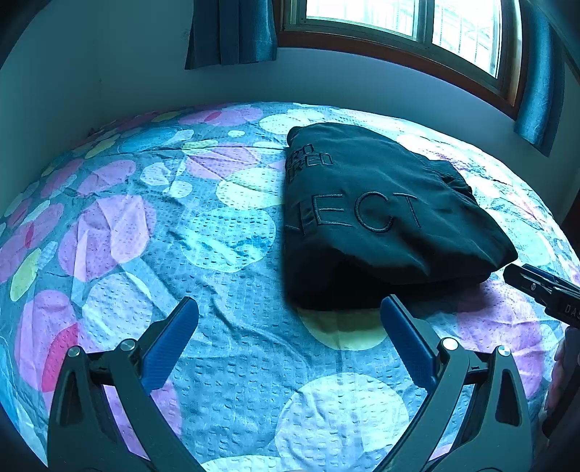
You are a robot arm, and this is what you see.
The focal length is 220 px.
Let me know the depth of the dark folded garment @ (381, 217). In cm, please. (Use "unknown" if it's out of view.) Roughly 17.1cm.
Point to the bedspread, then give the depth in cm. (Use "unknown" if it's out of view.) (203, 232), 22.6cm
